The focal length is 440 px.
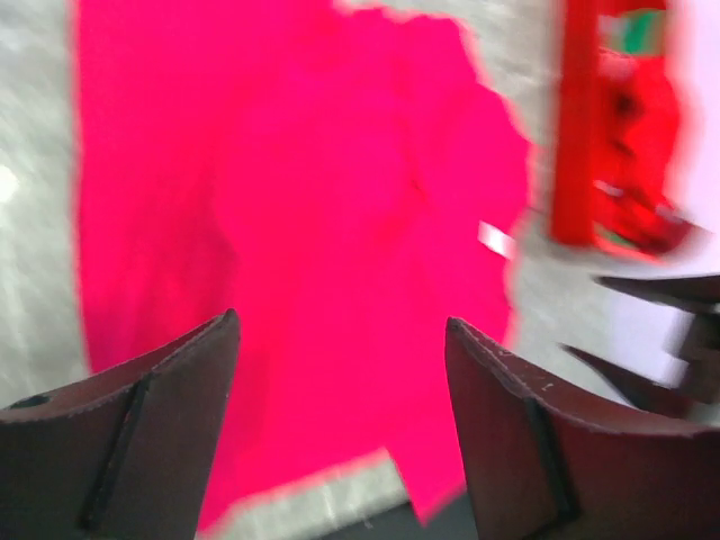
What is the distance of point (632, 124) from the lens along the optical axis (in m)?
0.538

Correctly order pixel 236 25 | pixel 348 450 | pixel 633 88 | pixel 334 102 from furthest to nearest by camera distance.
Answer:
1. pixel 633 88
2. pixel 348 450
3. pixel 334 102
4. pixel 236 25

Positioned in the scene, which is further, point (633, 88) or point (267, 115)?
point (633, 88)

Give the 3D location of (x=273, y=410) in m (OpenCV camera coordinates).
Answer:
(-0.064, 0.104, 0.333)

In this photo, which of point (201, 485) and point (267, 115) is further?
point (267, 115)

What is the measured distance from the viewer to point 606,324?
0.722 metres

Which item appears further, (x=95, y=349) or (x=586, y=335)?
(x=586, y=335)

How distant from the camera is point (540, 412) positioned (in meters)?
0.073

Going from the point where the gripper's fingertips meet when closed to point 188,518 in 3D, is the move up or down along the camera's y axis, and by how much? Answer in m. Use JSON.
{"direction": "down", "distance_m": 0.043}

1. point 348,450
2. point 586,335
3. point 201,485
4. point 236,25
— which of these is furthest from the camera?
point 586,335

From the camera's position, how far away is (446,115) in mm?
435

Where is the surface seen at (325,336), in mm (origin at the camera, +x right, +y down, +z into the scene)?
(-27, 52, 360)

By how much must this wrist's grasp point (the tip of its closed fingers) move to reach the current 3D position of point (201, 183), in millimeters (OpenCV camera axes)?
(-96, -75, 136)

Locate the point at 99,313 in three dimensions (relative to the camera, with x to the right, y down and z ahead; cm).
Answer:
(-15.2, 2.4, 25.6)

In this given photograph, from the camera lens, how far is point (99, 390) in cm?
8.1

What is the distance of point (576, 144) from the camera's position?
56.9cm

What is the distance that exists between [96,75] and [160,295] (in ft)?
0.433

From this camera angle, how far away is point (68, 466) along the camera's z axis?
0.063 metres

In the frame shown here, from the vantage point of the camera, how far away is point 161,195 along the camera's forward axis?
0.892ft

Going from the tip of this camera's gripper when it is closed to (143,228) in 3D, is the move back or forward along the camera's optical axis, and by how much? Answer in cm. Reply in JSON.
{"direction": "forward", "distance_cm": 11.7}

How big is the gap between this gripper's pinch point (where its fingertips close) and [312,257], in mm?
201

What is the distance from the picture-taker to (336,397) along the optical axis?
0.370 m

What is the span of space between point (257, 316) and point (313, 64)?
195 millimetres

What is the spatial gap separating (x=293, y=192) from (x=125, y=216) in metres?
0.117

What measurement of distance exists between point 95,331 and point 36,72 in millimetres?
145

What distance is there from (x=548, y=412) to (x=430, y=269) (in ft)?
1.210

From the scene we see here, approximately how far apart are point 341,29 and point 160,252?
0.741ft
